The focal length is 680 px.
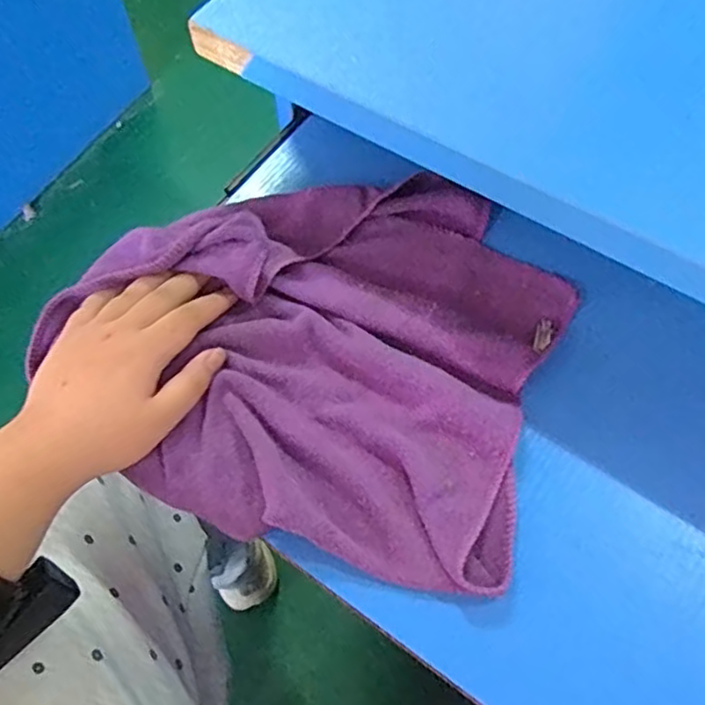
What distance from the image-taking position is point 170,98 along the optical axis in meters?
1.461

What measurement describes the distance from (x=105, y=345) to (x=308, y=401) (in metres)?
0.124

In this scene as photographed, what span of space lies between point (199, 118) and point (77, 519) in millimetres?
1099

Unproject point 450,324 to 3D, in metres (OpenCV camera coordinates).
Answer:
(0.059, -0.017, 0.414)

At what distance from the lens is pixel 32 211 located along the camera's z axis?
4.308 feet

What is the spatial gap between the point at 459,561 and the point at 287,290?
0.632 ft

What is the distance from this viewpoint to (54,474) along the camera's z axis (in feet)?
1.207

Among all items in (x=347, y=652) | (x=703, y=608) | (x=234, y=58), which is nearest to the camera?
(x=703, y=608)

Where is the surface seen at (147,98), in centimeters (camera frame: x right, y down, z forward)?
(-44.4, -55.0, 145.8)

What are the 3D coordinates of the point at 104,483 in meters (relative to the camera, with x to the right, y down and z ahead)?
(-0.197, 0.104, 0.528)

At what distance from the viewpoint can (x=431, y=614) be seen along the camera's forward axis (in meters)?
0.358

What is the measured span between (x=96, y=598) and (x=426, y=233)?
34.2 centimetres

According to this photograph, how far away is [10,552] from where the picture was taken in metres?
0.365

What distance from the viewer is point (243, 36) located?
1.343 ft

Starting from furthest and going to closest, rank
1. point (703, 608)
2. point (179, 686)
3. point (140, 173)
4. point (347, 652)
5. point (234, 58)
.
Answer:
point (140, 173) → point (347, 652) → point (179, 686) → point (234, 58) → point (703, 608)

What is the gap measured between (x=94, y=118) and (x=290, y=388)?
140.1cm

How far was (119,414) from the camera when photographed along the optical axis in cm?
37.7

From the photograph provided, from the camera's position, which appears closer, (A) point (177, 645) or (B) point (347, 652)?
(A) point (177, 645)

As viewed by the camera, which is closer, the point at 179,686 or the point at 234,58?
the point at 234,58

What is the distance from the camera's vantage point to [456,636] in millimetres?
354

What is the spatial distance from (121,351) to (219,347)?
59 mm

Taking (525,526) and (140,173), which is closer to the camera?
(525,526)

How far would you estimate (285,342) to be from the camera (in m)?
0.423
